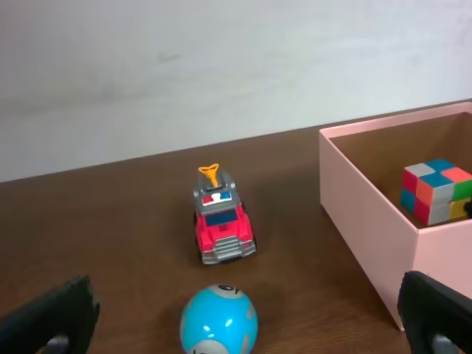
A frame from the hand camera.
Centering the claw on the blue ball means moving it 0.020 metres left and 0.119 metres down.
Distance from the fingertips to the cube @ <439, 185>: 0.307 metres.
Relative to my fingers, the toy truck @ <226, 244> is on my left.
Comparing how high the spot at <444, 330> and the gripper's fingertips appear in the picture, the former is lower.
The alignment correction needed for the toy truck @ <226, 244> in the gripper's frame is 0.024 metres left and 0.133 metres down.
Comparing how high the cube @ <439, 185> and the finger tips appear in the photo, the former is higher.
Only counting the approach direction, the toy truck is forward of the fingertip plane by 0.193 metres.
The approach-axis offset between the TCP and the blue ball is 0.087 metres.
